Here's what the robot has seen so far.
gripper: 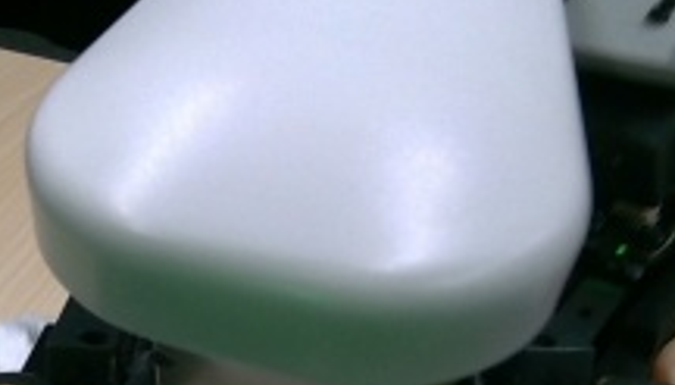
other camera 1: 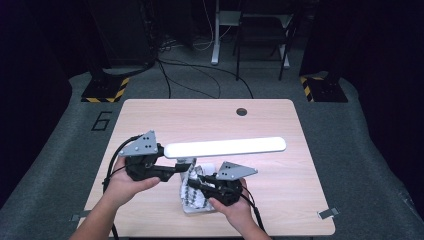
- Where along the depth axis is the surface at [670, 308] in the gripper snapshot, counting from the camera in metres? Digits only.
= 0.169
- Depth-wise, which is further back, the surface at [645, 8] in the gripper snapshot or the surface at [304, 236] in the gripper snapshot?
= surface at [645, 8] in the gripper snapshot
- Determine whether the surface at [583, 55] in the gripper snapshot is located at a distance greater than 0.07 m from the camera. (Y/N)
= Y
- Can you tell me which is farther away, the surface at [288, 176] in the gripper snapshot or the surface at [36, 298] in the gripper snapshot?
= surface at [36, 298] in the gripper snapshot
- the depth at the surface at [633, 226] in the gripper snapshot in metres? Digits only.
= 0.183
